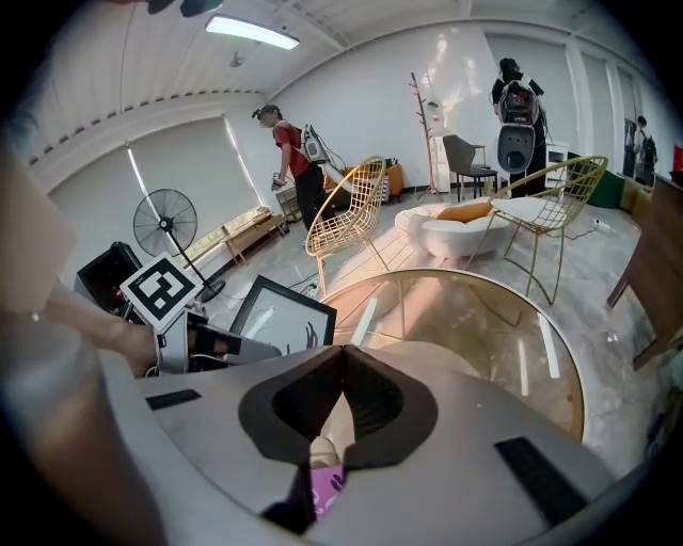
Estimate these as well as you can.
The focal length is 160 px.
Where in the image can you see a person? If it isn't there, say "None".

(289, 148)

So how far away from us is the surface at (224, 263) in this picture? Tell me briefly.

2.29 m, roughly.

